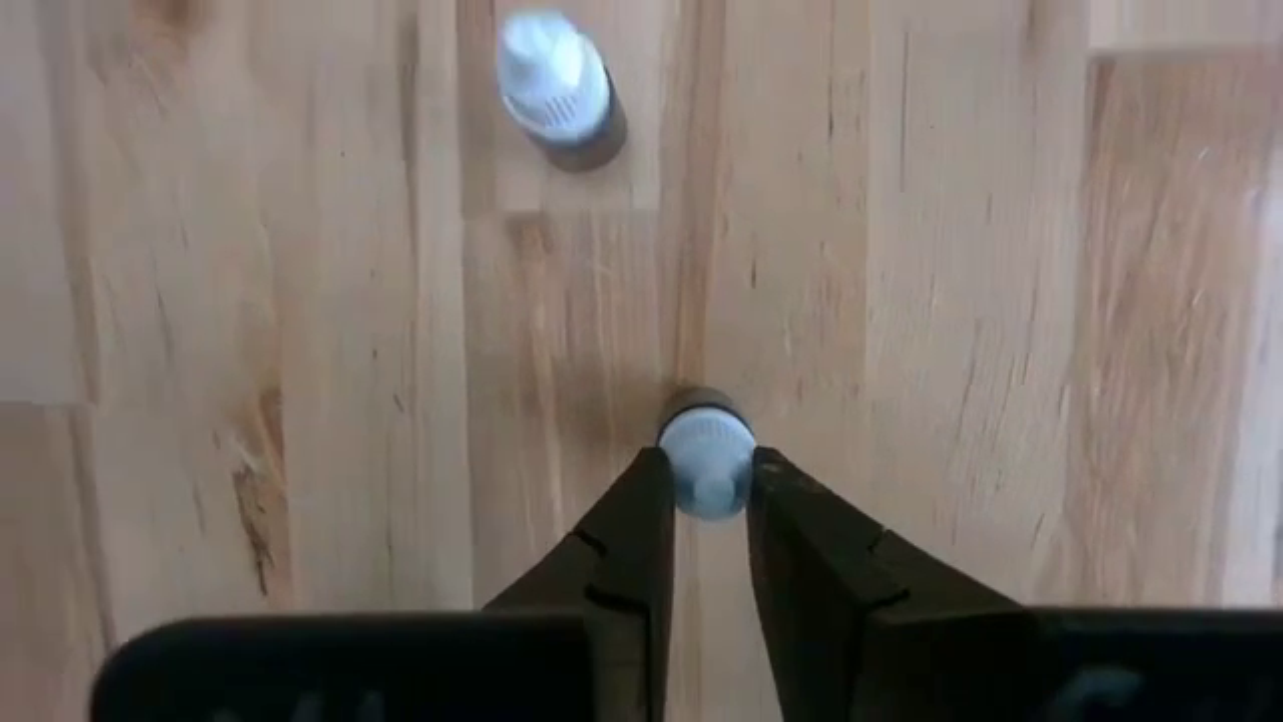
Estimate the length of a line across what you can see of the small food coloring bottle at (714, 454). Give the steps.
Physical size ≈ 1.4 cm
Edges: (666, 454), (754, 454)
Apparent size = 754 - 666 = 88 px
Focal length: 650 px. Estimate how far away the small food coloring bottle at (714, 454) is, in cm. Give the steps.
Depth = focal length · physical size / apparent size = 650 · 1.4 / 88 = 10.3 cm
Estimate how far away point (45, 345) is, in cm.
15.0
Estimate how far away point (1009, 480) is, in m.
0.140
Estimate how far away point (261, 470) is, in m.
0.149
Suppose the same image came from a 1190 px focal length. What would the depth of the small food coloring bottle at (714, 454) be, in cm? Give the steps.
Depth = focal length · physical size / apparent size = 1190 · 1.4 / 88 = 18.9 cm
